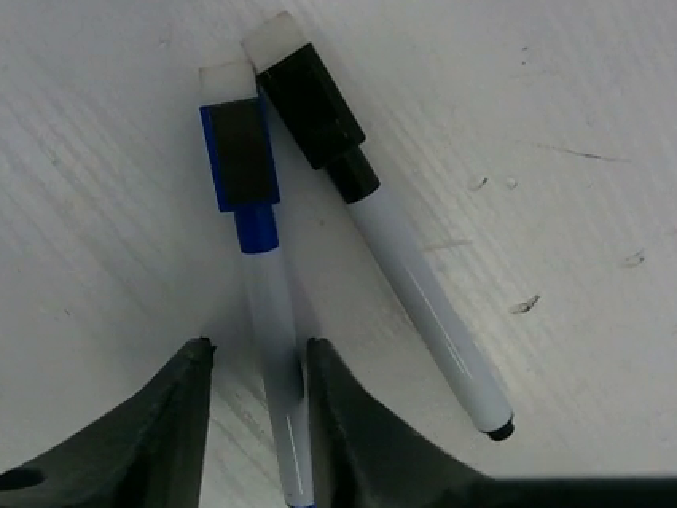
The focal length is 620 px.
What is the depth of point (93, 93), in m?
0.137
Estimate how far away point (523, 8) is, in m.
0.134
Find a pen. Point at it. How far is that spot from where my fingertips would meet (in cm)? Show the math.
Where the fingertips would meet: at (267, 353), depth: about 14.8 cm
Pen: at (293, 77), depth: about 12.7 cm
Ahead = object depth - fingertip depth = 12.7 - 14.8 = -2.1 cm
Right of the fingertips: about 0.7 cm
Down from the fingertips: about -6.0 cm
Distance = sqrt(ahead^2 + right^2 + down^2) = sqrt((-2.1)^2 + 0.7^2 + (-6.0)^2) = 6.4 cm
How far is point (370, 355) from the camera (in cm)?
15.4
